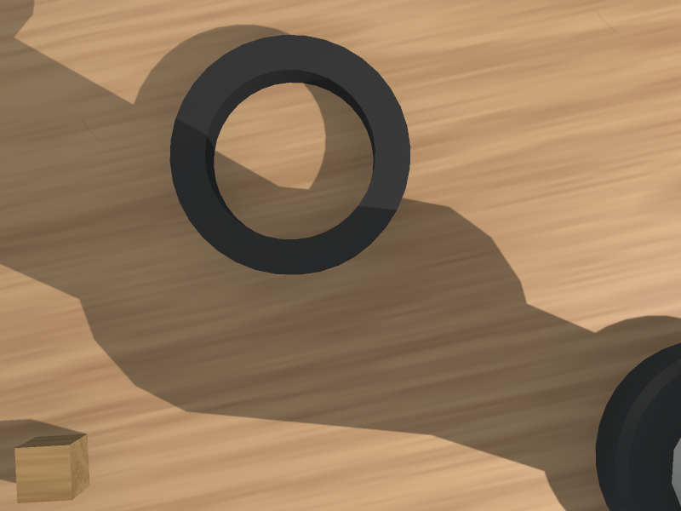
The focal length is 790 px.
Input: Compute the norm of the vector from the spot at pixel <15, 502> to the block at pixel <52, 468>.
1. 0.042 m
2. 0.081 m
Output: 1. 0.042 m
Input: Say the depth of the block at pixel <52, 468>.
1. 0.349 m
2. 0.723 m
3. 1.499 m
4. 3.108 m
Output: 1. 0.349 m
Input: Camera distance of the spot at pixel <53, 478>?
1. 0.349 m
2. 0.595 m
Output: 1. 0.349 m
